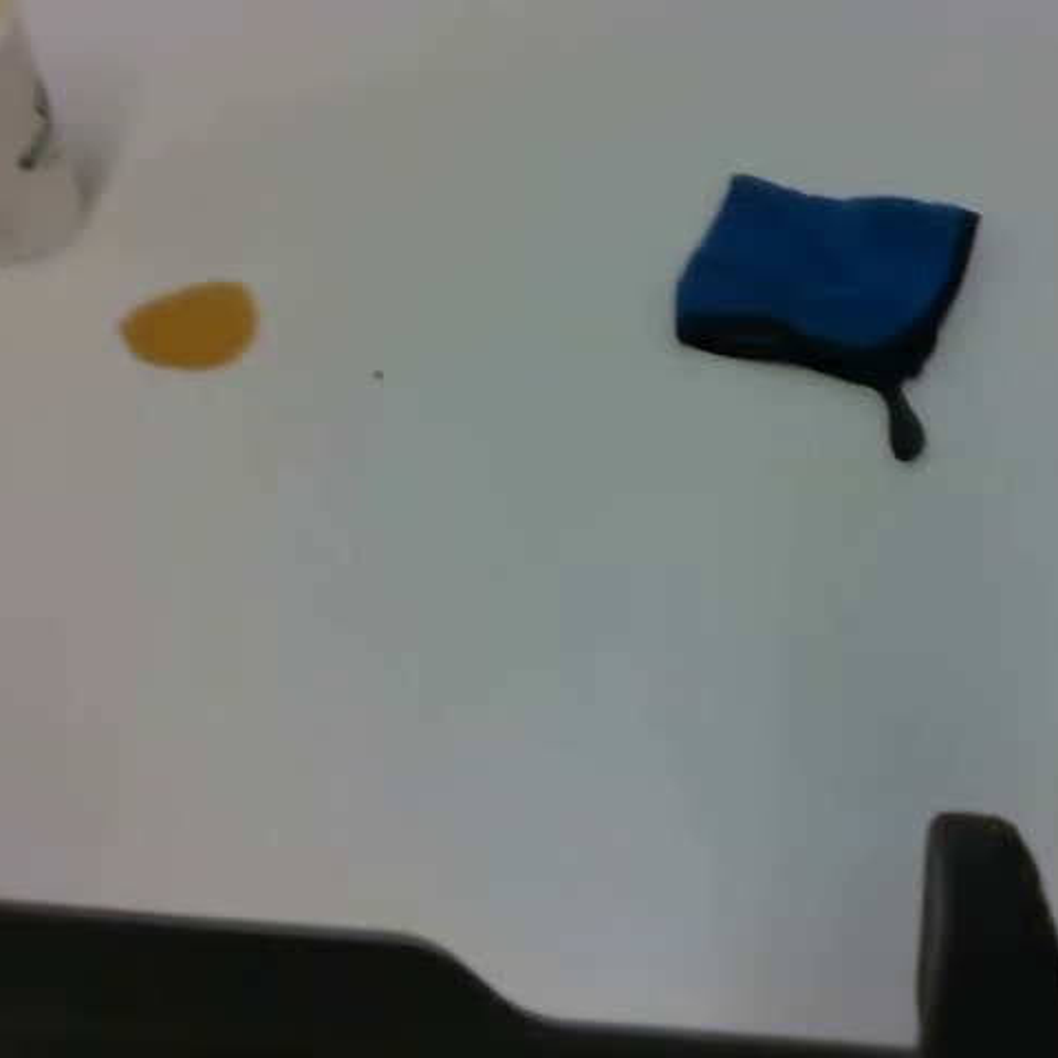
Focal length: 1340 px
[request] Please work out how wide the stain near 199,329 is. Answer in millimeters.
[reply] 56
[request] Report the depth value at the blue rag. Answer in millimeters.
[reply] 599
